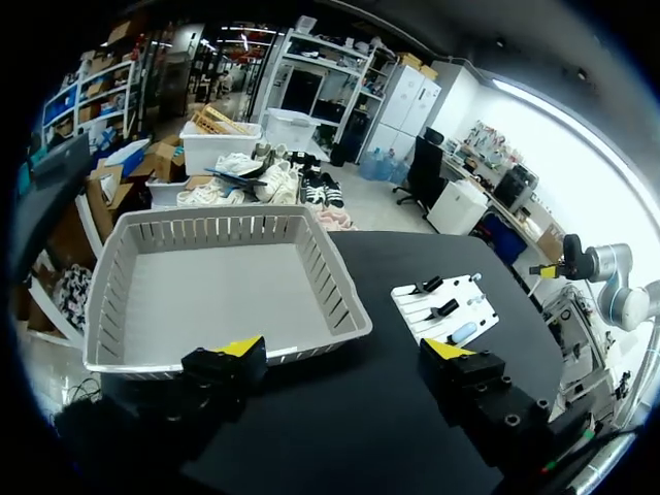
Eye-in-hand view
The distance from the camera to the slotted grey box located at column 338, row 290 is 286mm.
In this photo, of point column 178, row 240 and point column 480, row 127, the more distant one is point column 480, row 127.
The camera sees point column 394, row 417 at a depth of 231mm.
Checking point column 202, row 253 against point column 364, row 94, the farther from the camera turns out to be point column 364, row 94.
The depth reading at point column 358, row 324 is 250mm.
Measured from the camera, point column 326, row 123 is 2617mm away.
